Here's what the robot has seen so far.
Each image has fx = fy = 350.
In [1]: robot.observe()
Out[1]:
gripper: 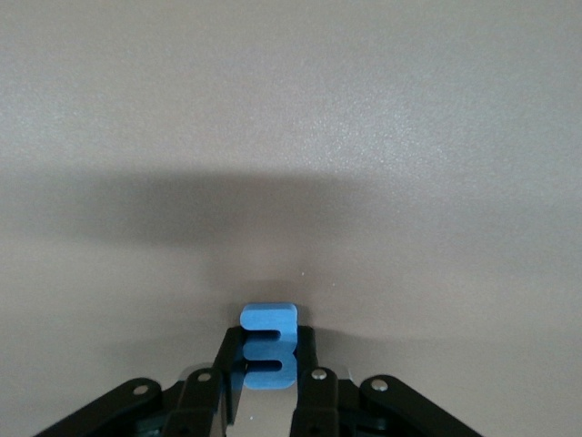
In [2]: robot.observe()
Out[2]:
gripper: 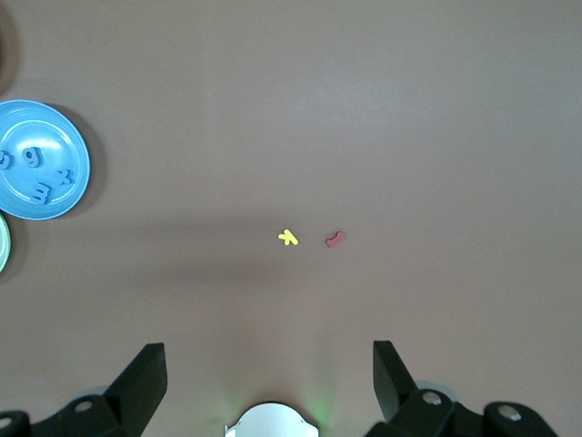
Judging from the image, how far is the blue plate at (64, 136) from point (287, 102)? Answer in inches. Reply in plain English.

That's roughly 15.0 inches.

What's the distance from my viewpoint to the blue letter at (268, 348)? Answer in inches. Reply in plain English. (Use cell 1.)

Estimated at 5.6 inches.

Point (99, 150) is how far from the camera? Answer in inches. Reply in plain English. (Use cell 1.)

The depth is 5.7 inches.

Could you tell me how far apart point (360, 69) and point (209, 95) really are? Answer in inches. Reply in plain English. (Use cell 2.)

My estimate is 10.1 inches.

